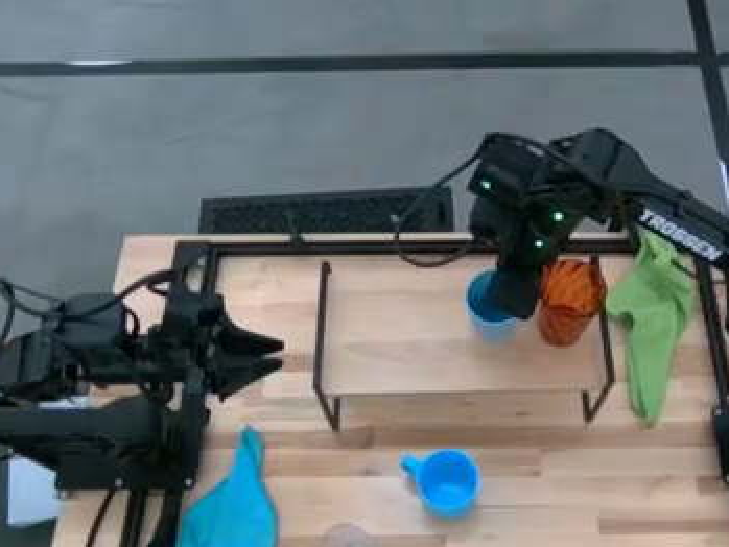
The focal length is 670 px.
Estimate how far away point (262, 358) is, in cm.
75.0
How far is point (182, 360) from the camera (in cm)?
73.1
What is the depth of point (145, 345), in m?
0.72
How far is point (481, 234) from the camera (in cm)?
76.5
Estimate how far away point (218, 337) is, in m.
0.78
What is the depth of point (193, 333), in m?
0.75
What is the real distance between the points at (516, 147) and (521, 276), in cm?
15.6
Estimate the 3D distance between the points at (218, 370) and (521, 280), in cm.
35.4
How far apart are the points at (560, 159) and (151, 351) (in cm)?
48.3
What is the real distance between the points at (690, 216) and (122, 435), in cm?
75.6
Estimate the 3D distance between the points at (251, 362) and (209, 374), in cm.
4.6
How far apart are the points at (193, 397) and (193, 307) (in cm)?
9.7
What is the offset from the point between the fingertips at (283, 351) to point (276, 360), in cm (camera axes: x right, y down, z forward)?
-0.2, 0.9, -2.1
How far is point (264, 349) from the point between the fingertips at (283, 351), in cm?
3.0
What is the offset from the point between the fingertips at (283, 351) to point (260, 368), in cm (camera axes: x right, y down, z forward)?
-2.0, 1.8, -2.5
